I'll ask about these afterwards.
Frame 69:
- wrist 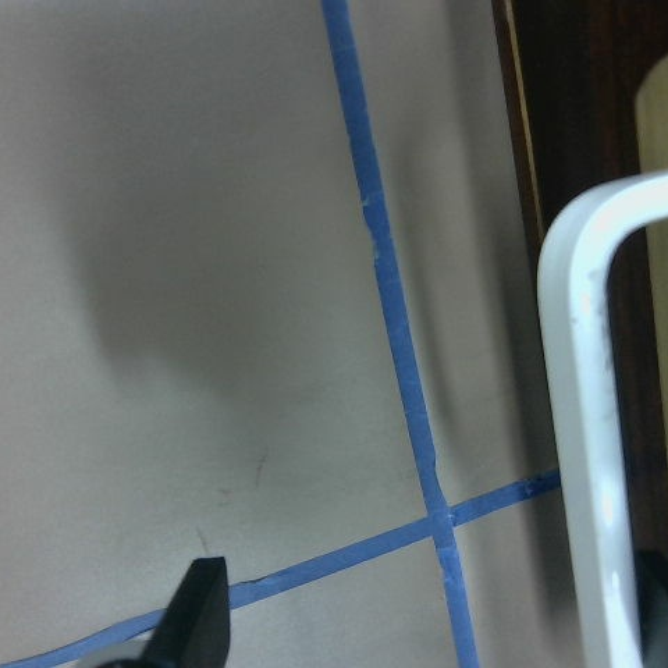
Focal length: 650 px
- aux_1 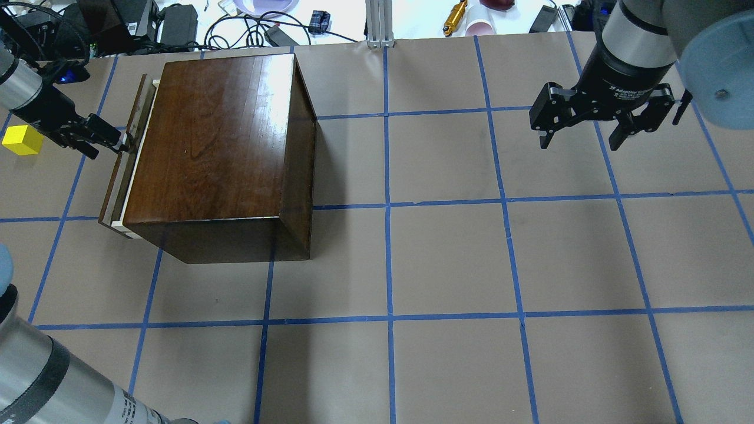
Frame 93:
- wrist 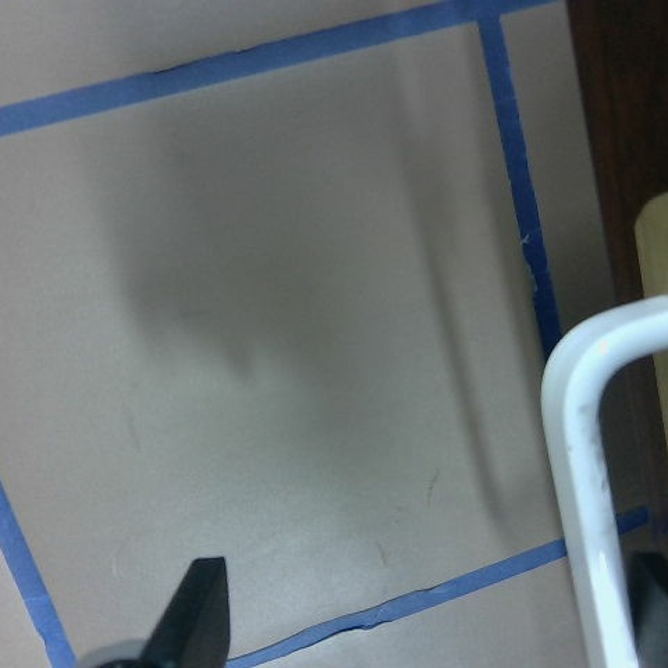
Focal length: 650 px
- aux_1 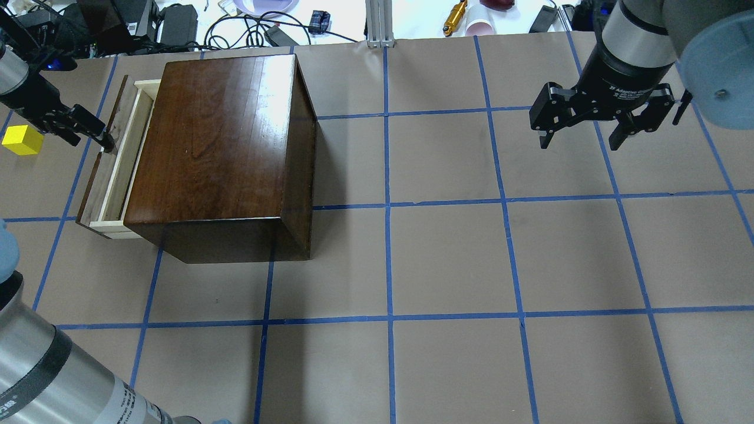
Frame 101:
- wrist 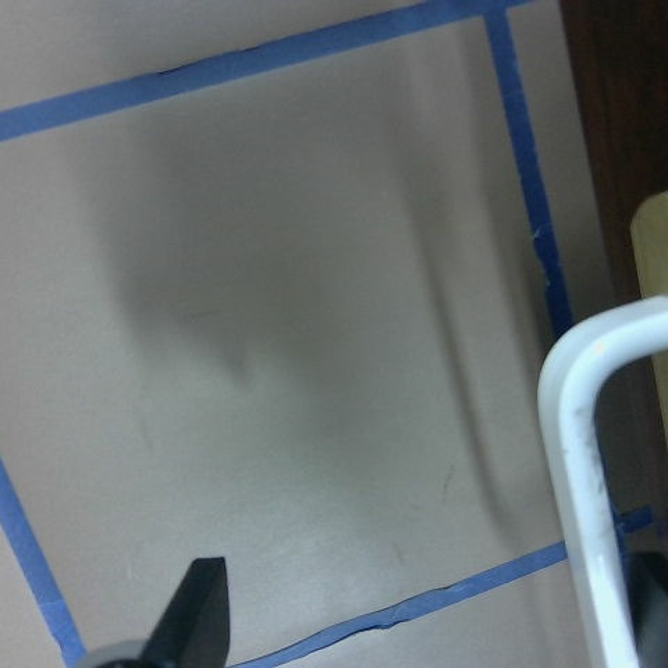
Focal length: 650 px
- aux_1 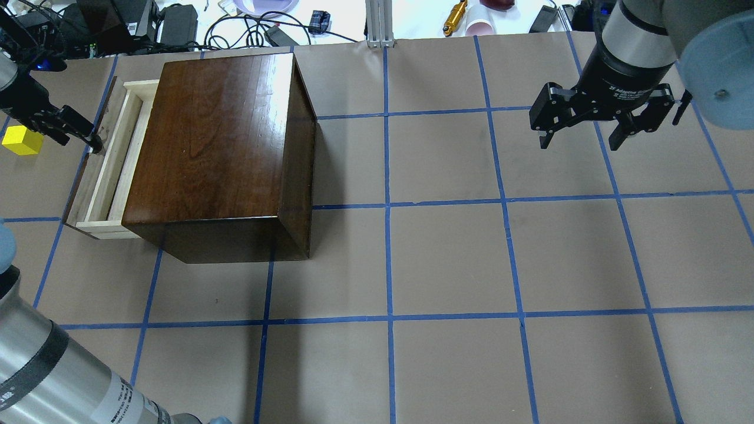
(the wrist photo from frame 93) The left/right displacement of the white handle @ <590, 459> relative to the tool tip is 2 inches to the right.
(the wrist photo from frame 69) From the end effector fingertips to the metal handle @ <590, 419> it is 2 inches.
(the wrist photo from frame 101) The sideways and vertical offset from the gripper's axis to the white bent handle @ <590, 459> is 2 inches to the right and 1 inch up.
